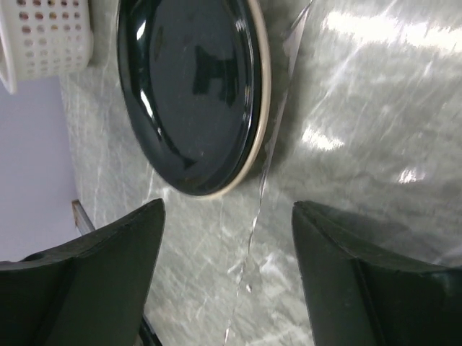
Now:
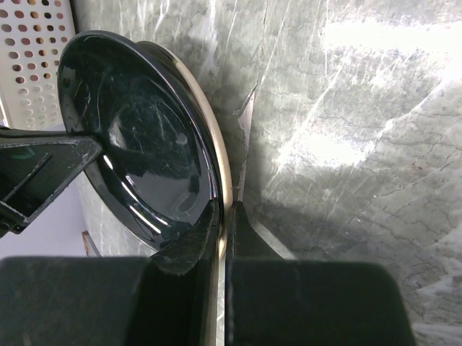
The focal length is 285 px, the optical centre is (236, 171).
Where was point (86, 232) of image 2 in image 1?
[76, 201]
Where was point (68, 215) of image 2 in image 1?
[58, 182]
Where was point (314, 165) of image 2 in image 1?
[372, 81]
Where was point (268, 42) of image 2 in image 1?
out of view
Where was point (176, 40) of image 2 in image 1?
out of view
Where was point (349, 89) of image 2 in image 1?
out of view
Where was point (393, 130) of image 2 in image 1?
out of view
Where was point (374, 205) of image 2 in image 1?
[441, 115]
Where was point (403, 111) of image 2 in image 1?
out of view
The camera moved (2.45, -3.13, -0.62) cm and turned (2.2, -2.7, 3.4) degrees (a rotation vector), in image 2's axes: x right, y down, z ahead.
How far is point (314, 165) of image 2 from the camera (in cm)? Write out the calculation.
In image 1: (372, 81)
Lens distortion: small
Without the rotation = (372, 81) rotated by (-2.2, 2.7, -3.4) degrees = (382, 83)
Parallax in y = 83 - 165 = -82 px
Pixels from centre = 83 - 171 = -88 px
Depth = (focal length * move down - pixels from centre * move ahead) / parallax = (285 * (-3.13) - (-88) * (-0.62)) / (-82) = (-892.05 - 54.56) / (-82) = -946.61 / (-82) = 11.5 cm
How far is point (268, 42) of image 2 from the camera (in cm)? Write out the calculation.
In image 1: out of view, so can't triangulate
Depth by eye: about 11.5 cm
